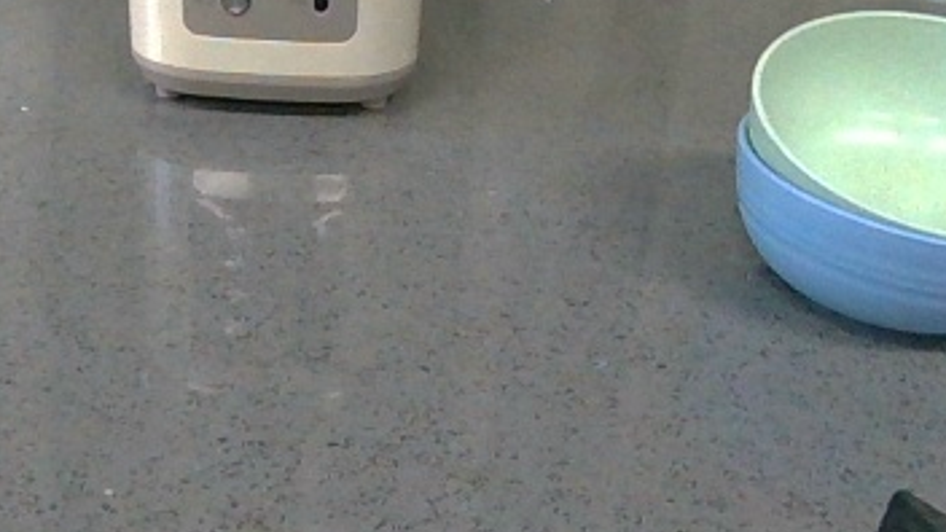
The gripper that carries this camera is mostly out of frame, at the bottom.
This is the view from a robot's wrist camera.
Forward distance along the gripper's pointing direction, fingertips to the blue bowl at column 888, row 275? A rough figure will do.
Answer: Approx. 10 inches
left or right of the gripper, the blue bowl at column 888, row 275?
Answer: Right
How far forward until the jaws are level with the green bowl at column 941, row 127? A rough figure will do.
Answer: Approx. 13 inches
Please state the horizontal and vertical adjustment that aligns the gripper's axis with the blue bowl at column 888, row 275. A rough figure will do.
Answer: Right: 7 inches, down: 4 inches
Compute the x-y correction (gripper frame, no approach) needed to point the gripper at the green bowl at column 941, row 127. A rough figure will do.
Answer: Right: 10 inches, down: 3 inches
